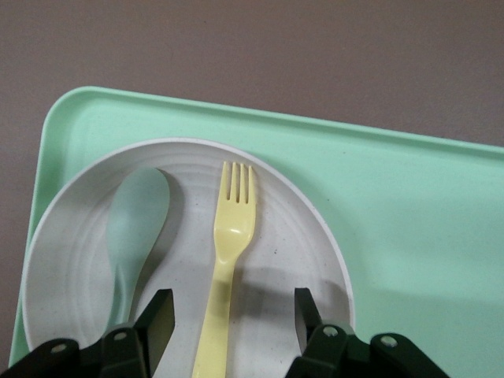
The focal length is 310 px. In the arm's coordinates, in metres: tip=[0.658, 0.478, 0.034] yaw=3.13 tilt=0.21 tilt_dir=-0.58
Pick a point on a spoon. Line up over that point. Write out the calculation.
Spoon: pixel (140, 201)
Spot straight below the gripper: (242, 288)
Error right in the picture ≈ -0.059 m
Error up in the picture ≈ 0.053 m
Picture right, in the arm's axes = (cos(yaw), sin(yaw)) = (cos(3.13), sin(3.13)) = (-1.000, 0.012)
Picture up, in the arm's axes = (-sin(yaw), cos(yaw)) = (-0.012, -1.000)
Move = error right * picture right + error up * picture up = -0.059 * (-1.000, 0.012) + 0.053 * (-0.012, -1.000) = (0.058, -0.054) m
Goal = tip + move = (0.658, 0.478) + (0.058, -0.054) = (0.716, 0.424) m
Distance to move = sqrt(0.058^2 + (-0.054)^2) = 0.079 m
Lined up before the move (within 0.02 m)? 0.079 >= 0.02, so no
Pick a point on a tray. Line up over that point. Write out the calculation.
Tray: pixel (410, 204)
Spot straight below the gripper: (242, 288)
Error right in the picture ≈ 0.099 m
Error up in the picture ≈ 0.050 m
Picture right, in the arm's axes = (cos(yaw), sin(yaw)) = (cos(3.13), sin(3.13)) = (-1.000, 0.012)
Picture up, in the arm's axes = (-sin(yaw), cos(yaw)) = (-0.012, -1.000)
Move = error right * picture right + error up * picture up = 0.099 * (-1.000, 0.012) + 0.050 * (-0.012, -1.000) = (-0.100, -0.049) m
Goal = tip + move = (0.658, 0.478) + (-0.100, -0.049) = (0.558, 0.429) m
Distance to move = sqrt((-0.100)^2 + (-0.049)^2) = 0.111 m
Lined up before the move (within 0.02 m)? 0.111 >= 0.02, so no
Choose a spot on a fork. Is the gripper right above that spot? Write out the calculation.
Fork: pixel (235, 214)
Spot straight below the gripper: (242, 288)
Error right in the picture ≈ -0.003 m
Error up in the picture ≈ 0.045 m
Picture right, in the arm's axes = (cos(yaw), sin(yaw)) = (cos(3.13), sin(3.13)) = (-1.000, 0.012)
Picture up, in the arm's axes = (-sin(yaw), cos(yaw)) = (-0.012, -1.000)
Move = error right * picture right + error up * picture up = -0.003 * (-1.000, 0.012) + 0.045 * (-0.012, -1.000) = (0.002, -0.045) m
Goal = tip + move = (0.658, 0.478) + (0.002, -0.045) = (0.660, 0.433) m
Distance to move = sqrt(0.002^2 + (-0.045)^2) = 0.045 m
Lined up (within 0.02 m)? 0.045 >= 0.02, so no
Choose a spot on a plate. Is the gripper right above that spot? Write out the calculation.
Plate: pixel (293, 252)
Spot straight below the gripper: (242, 288)
Error right in the picture ≈ 0.031 m
Error up in the picture ≈ 0.022 m
Picture right, in the arm's axes = (cos(yaw), sin(yaw)) = (cos(3.13), sin(3.13)) = (-1.000, 0.012)
Picture up, in the arm's axes = (-sin(yaw), cos(yaw)) = (-0.012, -1.000)
Move = error right * picture right + error up * picture up = 0.031 * (-1.000, 0.012) + 0.022 * (-0.012, -1.000) = (-0.031, -0.022) m
Goal = tip + move = (0.658, 0.478) + (-0.031, -0.022) = (0.627, 0.456) m
Distance to move = sqrt((-0.031)^2 + (-0.022)^2) = 0.038 m
Lined up (within 0.02 m)? 0.038 >= 0.02, so no
